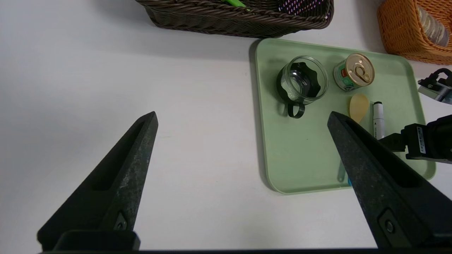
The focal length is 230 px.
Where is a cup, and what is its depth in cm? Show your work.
Pixel: (302, 81)
Endpoints: (283, 100), (321, 64)
Size in the image = √((321 − 283)² + (100 − 64)²) = 52 px
Real size ≈ 8.6 cm
Depth = focal length × real size ÷ size in the image = 230 × 8.6 ÷ 52 = 38.0 cm
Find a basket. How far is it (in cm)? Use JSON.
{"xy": [258, 20], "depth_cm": 30.0}
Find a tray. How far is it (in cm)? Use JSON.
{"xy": [298, 143], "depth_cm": 38.3}
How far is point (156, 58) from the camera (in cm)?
34.7
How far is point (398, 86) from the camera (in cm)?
48.0
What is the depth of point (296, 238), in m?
0.350
